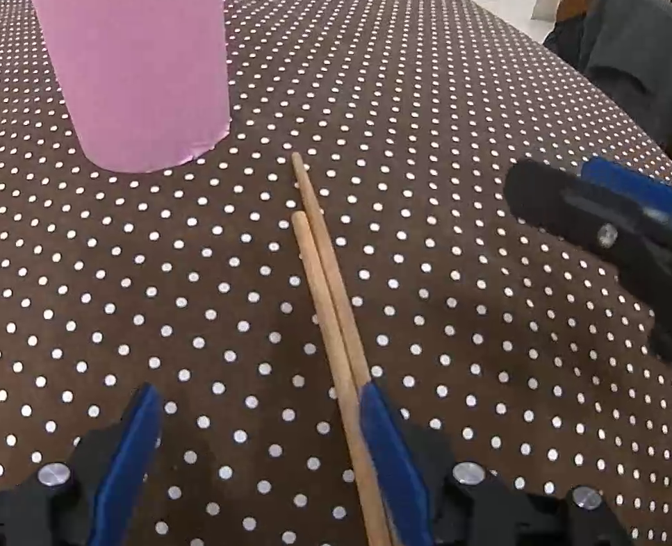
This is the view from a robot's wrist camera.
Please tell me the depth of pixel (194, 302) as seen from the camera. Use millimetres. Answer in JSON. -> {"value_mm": 142}
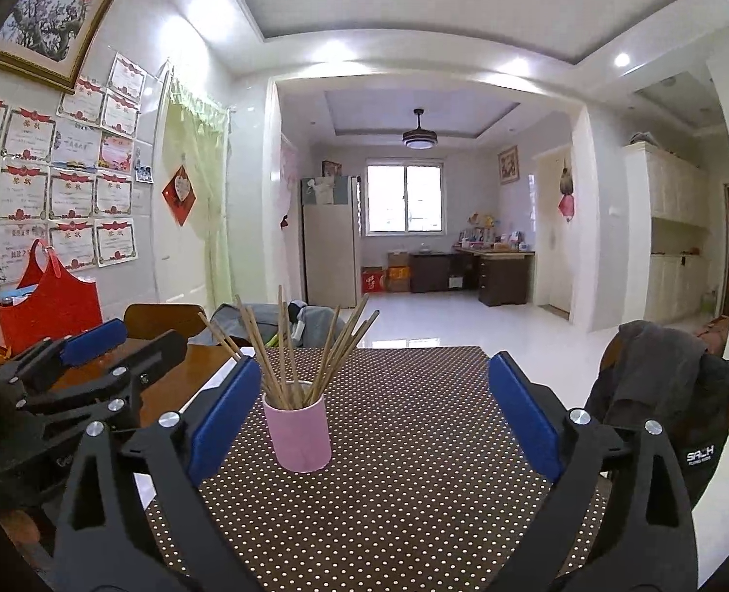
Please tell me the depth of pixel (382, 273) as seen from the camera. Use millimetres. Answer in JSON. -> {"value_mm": 4940}
